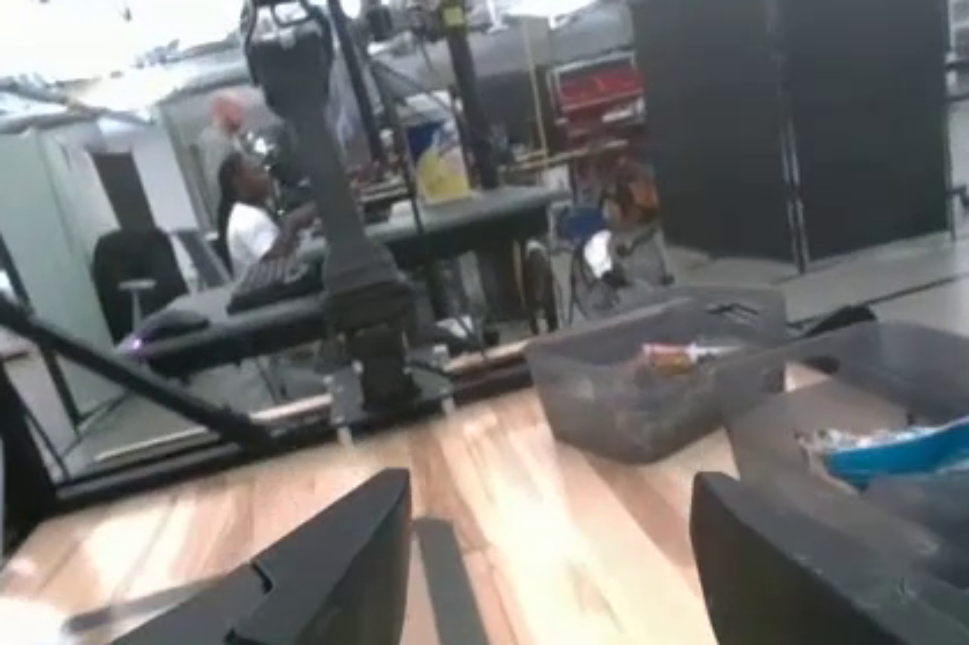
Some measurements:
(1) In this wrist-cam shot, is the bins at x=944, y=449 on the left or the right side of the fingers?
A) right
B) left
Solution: A
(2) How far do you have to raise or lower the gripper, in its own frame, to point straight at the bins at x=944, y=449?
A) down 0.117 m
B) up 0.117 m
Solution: A
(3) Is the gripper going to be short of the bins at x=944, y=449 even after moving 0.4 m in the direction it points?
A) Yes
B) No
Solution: B
